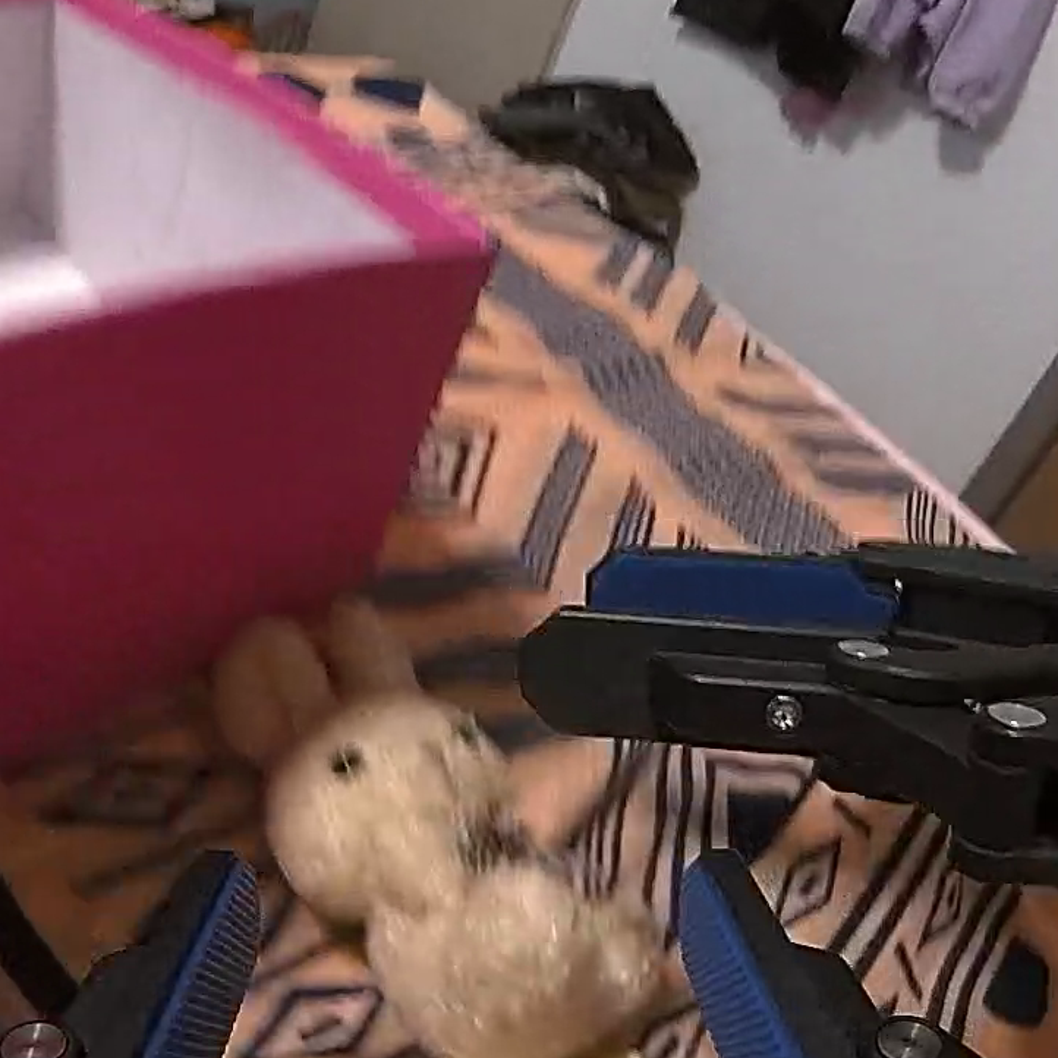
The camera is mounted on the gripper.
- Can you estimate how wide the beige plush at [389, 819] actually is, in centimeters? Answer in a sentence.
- Measured across, the beige plush at [389, 819] comes to 4.3cm.
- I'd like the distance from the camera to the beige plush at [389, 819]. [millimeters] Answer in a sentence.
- Measured from the camera, the beige plush at [389, 819] is 146mm away.
